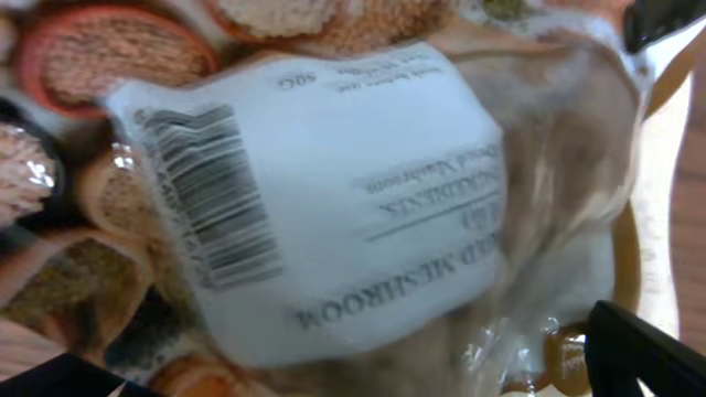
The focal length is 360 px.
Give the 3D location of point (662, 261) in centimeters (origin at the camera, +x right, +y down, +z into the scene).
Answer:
(8.9, 1.8, 10.3)

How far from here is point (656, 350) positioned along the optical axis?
0.067 meters

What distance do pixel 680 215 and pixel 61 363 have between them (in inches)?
6.04

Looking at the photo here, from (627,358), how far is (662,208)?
50 millimetres

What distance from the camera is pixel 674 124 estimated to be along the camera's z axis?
9.8 cm

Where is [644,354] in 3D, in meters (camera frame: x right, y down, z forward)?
(0.057, 0.031, 0.070)

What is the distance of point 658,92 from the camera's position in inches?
3.80

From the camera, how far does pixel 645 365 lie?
6.9cm

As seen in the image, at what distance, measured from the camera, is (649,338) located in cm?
7.0

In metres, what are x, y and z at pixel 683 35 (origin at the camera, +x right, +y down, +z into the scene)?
(0.087, -0.043, 0.095)

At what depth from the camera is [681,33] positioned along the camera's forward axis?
9.4 centimetres

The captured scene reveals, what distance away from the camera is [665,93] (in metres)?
0.097

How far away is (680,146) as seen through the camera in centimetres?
10.1

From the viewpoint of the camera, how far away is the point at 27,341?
0.315ft
